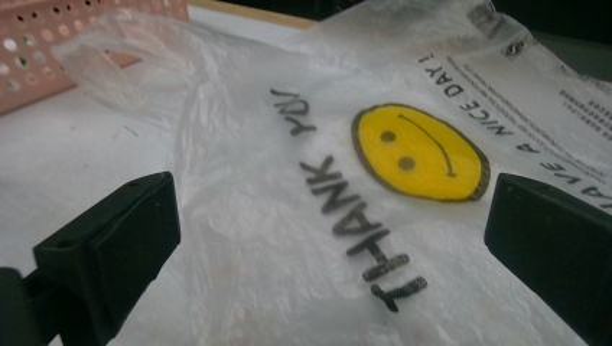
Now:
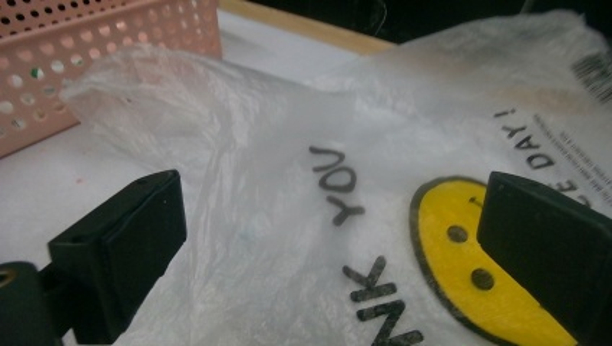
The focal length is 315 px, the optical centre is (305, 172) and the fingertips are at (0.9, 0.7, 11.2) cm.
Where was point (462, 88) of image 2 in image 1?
[393, 43]
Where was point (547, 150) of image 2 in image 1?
[457, 81]
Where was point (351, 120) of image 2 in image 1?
[306, 74]
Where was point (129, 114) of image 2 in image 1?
[115, 70]
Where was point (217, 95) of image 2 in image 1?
[191, 46]
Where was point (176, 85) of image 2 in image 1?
[156, 41]
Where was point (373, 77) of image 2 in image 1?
[322, 41]
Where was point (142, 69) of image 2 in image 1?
[125, 29]
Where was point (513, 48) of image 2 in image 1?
[425, 5]
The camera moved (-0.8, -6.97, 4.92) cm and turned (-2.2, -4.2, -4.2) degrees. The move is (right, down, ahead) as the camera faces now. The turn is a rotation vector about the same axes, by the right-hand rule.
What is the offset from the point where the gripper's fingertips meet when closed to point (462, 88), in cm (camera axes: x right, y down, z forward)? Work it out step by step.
Same point in image 1: (393, 43)
Lens distortion: small
With the camera's turn undone = (393, 43) rotated by (2.2, 4.2, 4.2) degrees = (430, 33)
Shift in y = 33 − 88 = -55 px
Pixels from centre = 33 − 172 = -139 px
Depth = (focal length × move down − pixels from centre × move ahead) ÷ shift = (315 × (-6.97) − (-139) × 4.92) ÷ (-55) = (-2195.55 − (-683.88)) ÷ (-55) = -1511.67 ÷ (-55) = 27.5 cm
Right of the camera = (x − centre x) × depth ÷ focal length = (462 − 305) × 27.5 ÷ 315 = 13.7 cm
Down from the camera = (y − centre y) × depth ÷ focal length = (88 − 172) × 27.5 ÷ 315 = -7.3 cm
From the fingertips = (right, down, depth) − fingertips = (13.7, -7.3, 27.5) − (0.9, 0.7, 11.2) = (12.8, -8.0, 16.3) cm
Between the fingers? no
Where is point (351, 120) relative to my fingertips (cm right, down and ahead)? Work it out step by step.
Same point in image 1: (306, 74)
Lens distortion: small
With the camera's turn undone = (306, 74) rotated by (2.2, 4.2, 4.2) degrees = (337, 61)
Shift in y = 61 − 120 = -59 px
Pixels from centre = 61 − 172 = -111 px
Depth = (focal length × move down − pixels from centre × move ahead) ÷ shift = (315 × (-6.97) − (-111) × 4.92) ÷ (-59) = (-2195.55 − (-546.12)) ÷ (-59) = -1649.43 ÷ (-59) = 28.0 cm
Right of the camera = (x − centre x) × depth ÷ focal length = (351 − 305) × 28.0 ÷ 315 = 4.1 cm
Down from the camera = (y − centre y) × depth ÷ focal length = (120 − 172) × 28.0 ÷ 315 = -4.6 cm
From the fingertips = (right, down, depth) − fingertips = (4.1, -4.6, 28.0) − (0.9, 0.7, 11.2) = (3.2, -5.3, 16.8) cm
Between the fingers? no
